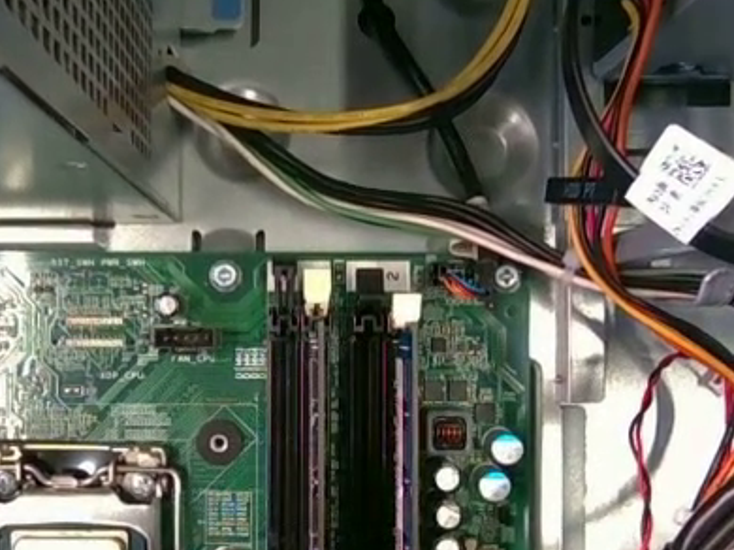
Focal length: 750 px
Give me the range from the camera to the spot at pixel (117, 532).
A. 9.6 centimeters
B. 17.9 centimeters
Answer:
B
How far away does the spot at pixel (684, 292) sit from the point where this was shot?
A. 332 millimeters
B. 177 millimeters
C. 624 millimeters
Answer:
B
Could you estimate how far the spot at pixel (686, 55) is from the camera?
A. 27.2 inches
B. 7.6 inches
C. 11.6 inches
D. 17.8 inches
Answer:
B
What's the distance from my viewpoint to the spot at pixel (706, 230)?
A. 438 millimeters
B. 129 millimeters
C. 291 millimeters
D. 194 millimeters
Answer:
B
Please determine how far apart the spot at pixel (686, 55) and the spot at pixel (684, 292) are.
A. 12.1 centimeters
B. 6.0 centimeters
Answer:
B
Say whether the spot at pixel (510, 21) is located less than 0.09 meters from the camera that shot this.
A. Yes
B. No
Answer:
B
